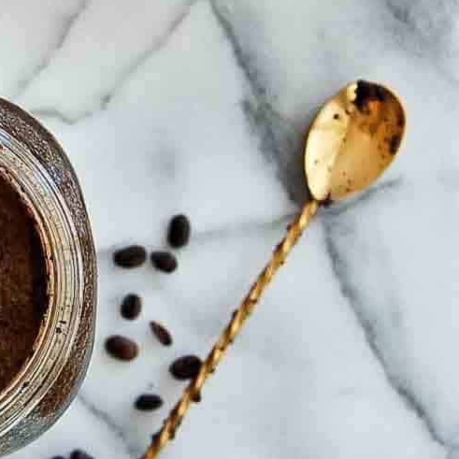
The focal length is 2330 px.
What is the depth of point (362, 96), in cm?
65.2
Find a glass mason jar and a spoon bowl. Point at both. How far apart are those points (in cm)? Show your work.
Glass mason jar: at (48, 220), depth ≈ 59.3 cm
Spoon bowl: at (353, 141), depth ≈ 65.2 cm
Gap in the image plane ≈ 9.2 cm
Depth gap = 65.2 - 59.3 = 5.9 cm
Distance = √(gap in the image plane² + depth gap²) = √(9.2² + 5.9²) = 10.9 cm
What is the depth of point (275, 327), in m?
0.654
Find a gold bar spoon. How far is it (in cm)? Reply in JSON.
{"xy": [329, 179], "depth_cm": 65.0}
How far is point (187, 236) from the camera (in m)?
0.649
